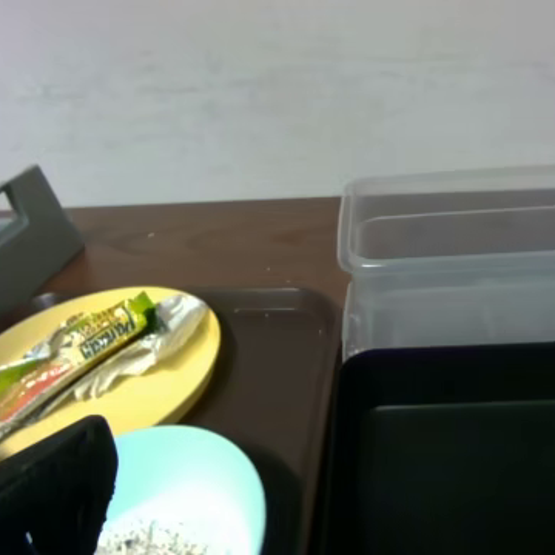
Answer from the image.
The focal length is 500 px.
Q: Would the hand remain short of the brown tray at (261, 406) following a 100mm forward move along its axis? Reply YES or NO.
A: YES
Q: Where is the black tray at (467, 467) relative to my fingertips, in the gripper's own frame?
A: 6.4cm right, 14.2cm down and 13.8cm forward
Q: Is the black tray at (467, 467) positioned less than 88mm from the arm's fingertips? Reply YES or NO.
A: NO
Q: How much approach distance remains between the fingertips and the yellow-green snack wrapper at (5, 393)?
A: 19.1cm
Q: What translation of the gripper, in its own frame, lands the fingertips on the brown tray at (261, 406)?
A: 6.0cm left, 14.4cm down and 19.1cm forward
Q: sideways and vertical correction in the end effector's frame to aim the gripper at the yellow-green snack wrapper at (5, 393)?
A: 22.9cm left and 13.5cm down
